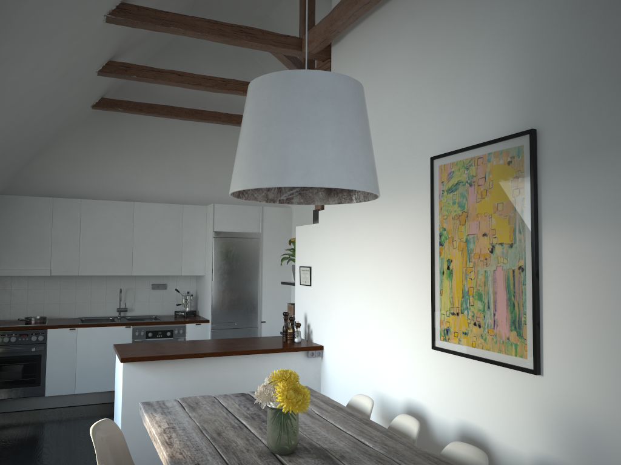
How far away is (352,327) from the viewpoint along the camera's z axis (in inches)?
167

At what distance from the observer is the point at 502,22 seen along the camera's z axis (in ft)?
9.37

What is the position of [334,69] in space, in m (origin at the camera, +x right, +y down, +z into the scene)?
(0.21, -1.42, 4.69)

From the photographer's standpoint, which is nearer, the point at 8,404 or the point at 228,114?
the point at 8,404

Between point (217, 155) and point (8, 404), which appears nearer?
point (8, 404)

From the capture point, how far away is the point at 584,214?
236cm

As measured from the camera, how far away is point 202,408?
316 centimetres

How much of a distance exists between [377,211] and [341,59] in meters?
1.47

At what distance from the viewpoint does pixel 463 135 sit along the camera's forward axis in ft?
10.2

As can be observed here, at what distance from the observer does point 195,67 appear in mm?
7474

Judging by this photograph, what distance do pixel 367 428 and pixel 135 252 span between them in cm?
458

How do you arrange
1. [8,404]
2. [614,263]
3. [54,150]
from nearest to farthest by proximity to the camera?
[614,263]
[8,404]
[54,150]

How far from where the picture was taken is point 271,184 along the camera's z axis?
2177 mm

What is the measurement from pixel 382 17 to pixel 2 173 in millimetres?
4144

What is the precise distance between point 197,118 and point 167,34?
3.58 ft

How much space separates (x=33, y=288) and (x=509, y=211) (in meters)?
5.84

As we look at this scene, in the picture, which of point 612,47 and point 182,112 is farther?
point 182,112

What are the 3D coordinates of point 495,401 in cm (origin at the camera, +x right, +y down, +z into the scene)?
(97, 88, 282)

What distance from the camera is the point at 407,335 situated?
356 cm

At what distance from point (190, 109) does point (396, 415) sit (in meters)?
4.87

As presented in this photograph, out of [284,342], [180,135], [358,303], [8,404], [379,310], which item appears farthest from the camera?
[180,135]

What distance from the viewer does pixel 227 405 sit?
3.22 meters

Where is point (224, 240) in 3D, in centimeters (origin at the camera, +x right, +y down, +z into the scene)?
(-107, 10, 673)
